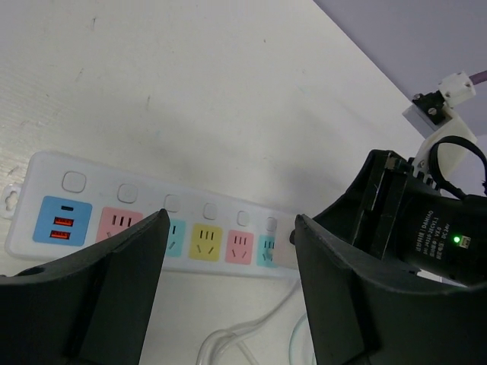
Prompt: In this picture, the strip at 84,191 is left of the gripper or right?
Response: From what I can see, left.

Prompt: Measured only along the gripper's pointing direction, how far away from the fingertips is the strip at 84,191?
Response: It's 62 mm.

